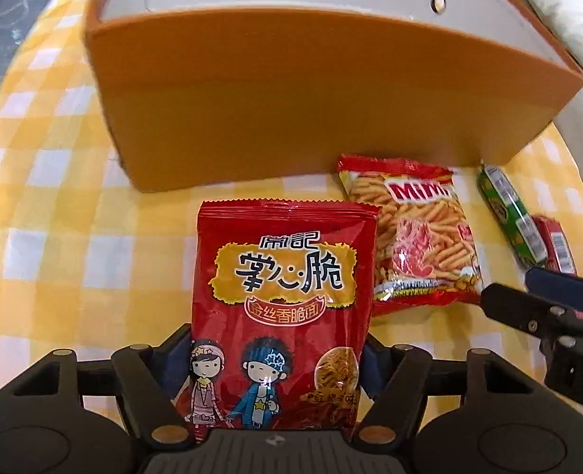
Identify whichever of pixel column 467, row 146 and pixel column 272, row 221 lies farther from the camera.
pixel column 467, row 146
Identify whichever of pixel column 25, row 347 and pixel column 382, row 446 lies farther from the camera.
pixel column 25, row 347
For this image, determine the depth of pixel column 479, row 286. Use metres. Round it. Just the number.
0.17
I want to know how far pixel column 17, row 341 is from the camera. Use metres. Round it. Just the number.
0.14
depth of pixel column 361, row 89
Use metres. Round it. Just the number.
0.15
